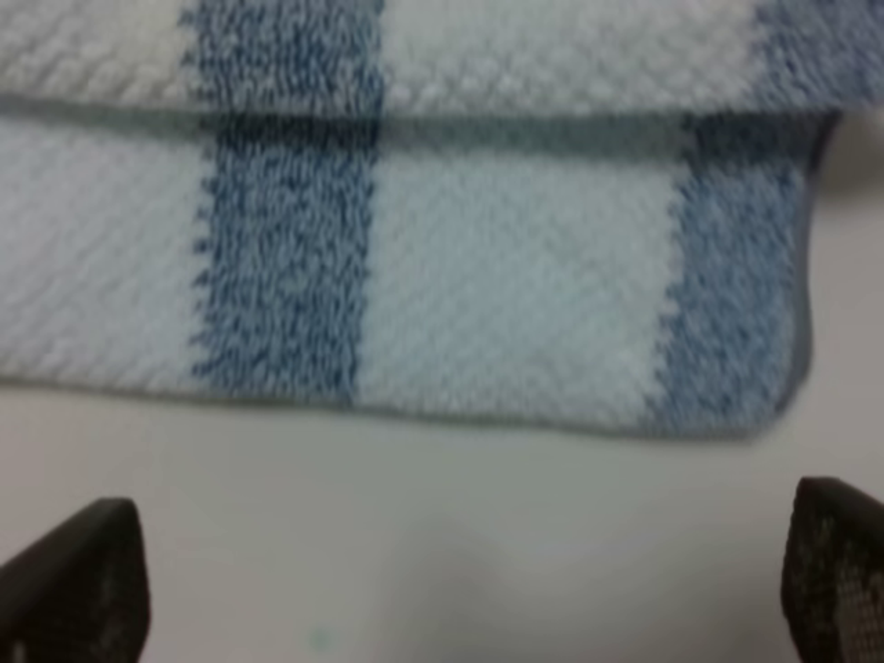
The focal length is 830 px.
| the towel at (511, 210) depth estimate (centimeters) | 24.3 |
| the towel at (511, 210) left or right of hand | right |
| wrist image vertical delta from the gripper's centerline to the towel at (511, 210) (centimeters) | 1.5 up |
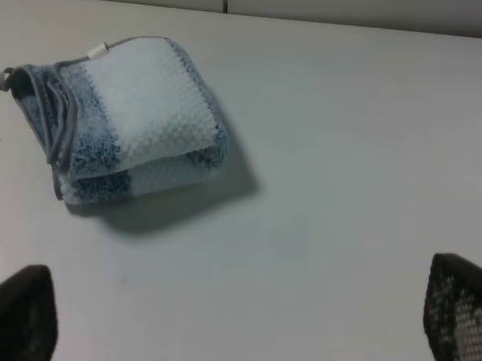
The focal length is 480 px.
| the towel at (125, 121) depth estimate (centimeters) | 41.7 |
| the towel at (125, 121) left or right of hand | left |
